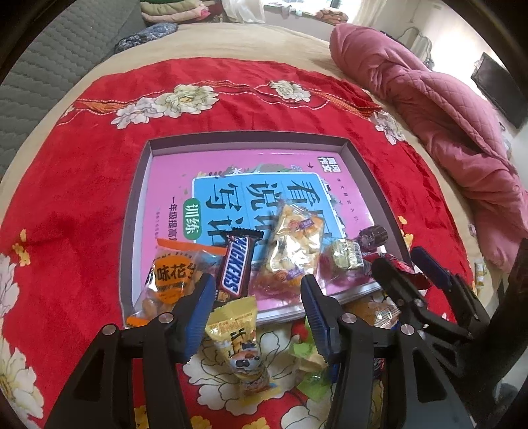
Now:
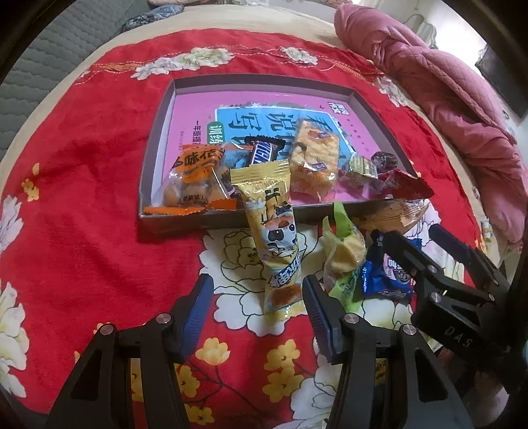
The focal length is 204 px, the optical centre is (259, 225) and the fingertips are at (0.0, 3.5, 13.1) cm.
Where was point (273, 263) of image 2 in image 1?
[242, 377]
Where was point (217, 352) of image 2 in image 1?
[202, 426]
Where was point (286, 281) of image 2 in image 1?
[255, 387]
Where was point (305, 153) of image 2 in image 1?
[282, 254]
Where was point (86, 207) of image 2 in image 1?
[73, 294]
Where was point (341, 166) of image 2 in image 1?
[324, 249]
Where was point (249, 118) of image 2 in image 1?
[228, 193]
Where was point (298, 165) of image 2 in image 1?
[272, 274]
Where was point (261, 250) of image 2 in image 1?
[232, 369]
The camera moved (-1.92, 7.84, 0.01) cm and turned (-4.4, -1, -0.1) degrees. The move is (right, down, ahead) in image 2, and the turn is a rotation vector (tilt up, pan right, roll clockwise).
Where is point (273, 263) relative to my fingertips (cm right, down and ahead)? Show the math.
Match in image 1: (242, 377)
Lens distortion: too large to triangulate
Depth ≈ 12.8 cm
Right of the camera = (x − centre x) × depth ÷ focal length = (273 − 259) × 12.8 ÷ 204 = 0.9 cm
Down from the camera = (y − centre y) × depth ÷ focal length = (263 − 225) × 12.8 ÷ 204 = 2.4 cm
Offset = (right, down, depth) − fingertips = (0.9, 2.4, 12.8) − (0.0, 3.5, 13.1) = (0.9, -1.1, -0.3) cm
Between the fingers? maybe
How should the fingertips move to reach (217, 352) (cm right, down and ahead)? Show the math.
Match in image 1: (202, 426)
Lens distortion: too large to triangulate
Depth ≈ 12.2 cm
Right of the camera ≈ -3.0 cm
Down from the camera ≈ 9.0 cm
Offset = (right, down, depth) − fingertips = (-3.0, 9.0, 12.2) − (0.0, 3.5, 13.1) = (-3.0, 5.5, -0.9) cm
Between the fingers? no
